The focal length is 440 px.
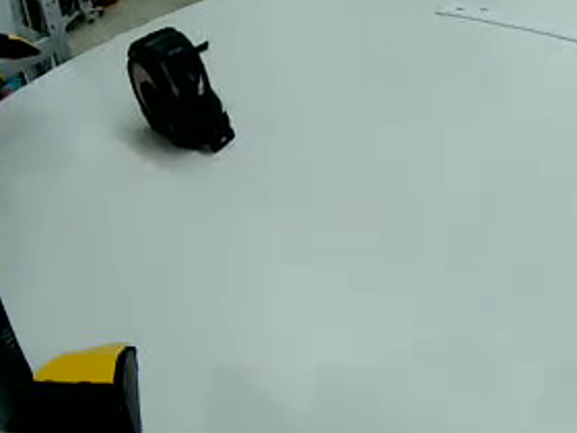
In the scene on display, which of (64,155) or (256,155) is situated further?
(64,155)

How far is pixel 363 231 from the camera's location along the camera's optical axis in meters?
0.245

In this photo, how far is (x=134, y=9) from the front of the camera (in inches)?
149.46

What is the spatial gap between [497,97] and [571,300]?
211 millimetres

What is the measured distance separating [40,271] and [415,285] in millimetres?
242

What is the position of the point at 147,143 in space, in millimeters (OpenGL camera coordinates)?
(-125, 59, -365)

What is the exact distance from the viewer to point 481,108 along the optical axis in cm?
31.9

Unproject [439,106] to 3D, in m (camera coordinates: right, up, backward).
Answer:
(0.123, 0.089, -0.332)

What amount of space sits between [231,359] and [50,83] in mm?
536

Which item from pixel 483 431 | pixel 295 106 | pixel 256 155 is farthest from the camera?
pixel 295 106

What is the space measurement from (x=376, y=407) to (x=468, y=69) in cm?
33.3

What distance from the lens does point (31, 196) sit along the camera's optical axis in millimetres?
336

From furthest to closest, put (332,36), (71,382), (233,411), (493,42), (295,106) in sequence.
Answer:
(332,36), (493,42), (295,106), (233,411), (71,382)

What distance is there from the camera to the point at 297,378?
0.187 meters

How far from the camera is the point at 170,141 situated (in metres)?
0.359

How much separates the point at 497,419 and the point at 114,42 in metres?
0.708

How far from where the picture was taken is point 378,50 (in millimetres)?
437

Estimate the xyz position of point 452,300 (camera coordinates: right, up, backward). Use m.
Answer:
(0.078, -0.043, -0.200)

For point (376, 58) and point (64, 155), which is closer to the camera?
point (64, 155)

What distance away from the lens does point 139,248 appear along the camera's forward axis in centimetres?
26.9

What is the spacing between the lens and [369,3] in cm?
57.5

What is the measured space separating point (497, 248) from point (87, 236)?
0.863 feet

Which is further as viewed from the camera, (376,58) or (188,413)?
(376,58)
